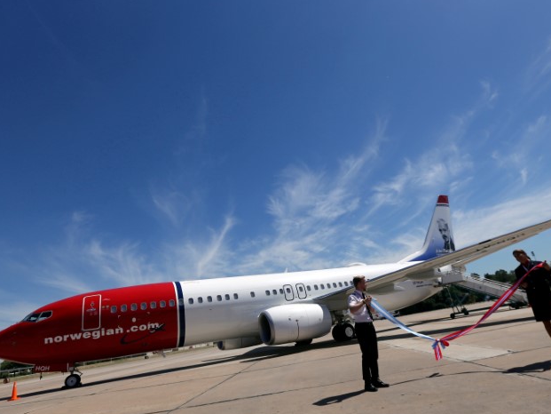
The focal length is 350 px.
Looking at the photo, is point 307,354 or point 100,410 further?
point 307,354

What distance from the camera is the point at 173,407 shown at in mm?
5832

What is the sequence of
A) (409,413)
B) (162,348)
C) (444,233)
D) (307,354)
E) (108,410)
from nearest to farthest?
(409,413) < (108,410) < (307,354) < (162,348) < (444,233)

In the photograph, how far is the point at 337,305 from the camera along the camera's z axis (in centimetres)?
1465

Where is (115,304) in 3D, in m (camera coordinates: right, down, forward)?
(-5.76, 3.56, 12.97)

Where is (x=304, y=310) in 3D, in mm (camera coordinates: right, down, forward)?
(1166, 4050, 13462)

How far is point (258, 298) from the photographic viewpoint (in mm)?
14471

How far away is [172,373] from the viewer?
12.2 meters

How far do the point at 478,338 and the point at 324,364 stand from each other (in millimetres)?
3941

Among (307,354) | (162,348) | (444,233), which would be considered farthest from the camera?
(444,233)

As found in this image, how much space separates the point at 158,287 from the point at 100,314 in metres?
2.10

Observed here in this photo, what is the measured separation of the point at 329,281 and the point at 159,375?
8.19 meters

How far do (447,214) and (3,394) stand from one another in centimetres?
2611

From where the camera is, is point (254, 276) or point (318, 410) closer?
point (318, 410)

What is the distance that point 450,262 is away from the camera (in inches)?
534

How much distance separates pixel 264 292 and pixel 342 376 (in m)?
8.65

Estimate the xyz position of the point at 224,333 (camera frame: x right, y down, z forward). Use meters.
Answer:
(-2.02, 5.07, 13.98)

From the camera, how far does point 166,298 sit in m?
13.4

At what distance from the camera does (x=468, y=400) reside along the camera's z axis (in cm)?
366

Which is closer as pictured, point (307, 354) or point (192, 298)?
point (307, 354)

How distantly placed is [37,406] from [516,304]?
72.8 feet

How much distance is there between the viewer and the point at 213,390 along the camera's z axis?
695 centimetres

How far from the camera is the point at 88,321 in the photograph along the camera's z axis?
1252 centimetres
